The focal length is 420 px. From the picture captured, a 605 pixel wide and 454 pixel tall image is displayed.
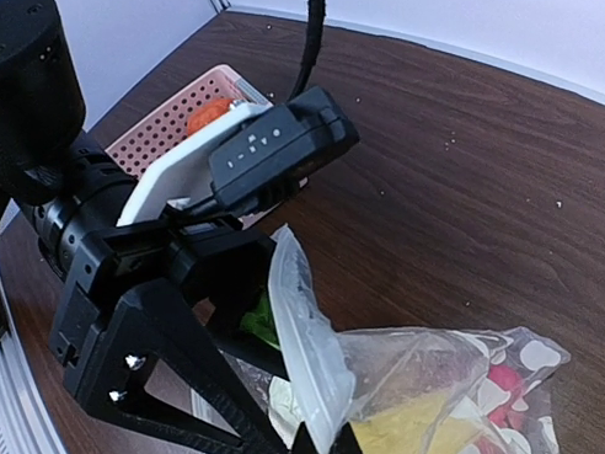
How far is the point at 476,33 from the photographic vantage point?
1.554 ft

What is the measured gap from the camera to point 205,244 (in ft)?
0.56

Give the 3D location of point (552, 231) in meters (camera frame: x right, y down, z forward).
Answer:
(0.229, 0.006, 0.336)

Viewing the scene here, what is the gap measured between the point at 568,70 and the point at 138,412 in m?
0.54

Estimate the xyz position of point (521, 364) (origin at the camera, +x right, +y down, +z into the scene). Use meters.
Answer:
(0.167, 0.107, 0.278)

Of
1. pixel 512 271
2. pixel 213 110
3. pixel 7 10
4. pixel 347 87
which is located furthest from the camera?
pixel 347 87

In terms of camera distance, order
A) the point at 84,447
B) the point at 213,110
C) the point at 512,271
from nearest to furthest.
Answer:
the point at 512,271
the point at 84,447
the point at 213,110

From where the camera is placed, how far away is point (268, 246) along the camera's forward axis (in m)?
0.21

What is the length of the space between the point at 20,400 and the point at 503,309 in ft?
1.97

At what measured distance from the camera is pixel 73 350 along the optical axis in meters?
0.14

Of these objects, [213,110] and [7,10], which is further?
[213,110]

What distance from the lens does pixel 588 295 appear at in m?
0.29

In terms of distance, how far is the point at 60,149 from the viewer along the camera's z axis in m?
0.16

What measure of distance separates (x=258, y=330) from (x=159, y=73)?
709mm

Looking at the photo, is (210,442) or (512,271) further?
(512,271)

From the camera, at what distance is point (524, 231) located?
347 millimetres

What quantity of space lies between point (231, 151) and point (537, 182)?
0.34 metres

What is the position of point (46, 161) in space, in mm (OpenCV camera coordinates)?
(-110, -27, 154)

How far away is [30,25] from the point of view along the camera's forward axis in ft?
0.40

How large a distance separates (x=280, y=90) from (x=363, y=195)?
241 mm

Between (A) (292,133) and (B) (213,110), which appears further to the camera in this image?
(B) (213,110)

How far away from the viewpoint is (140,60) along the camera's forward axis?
806mm

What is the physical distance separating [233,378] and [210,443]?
30mm
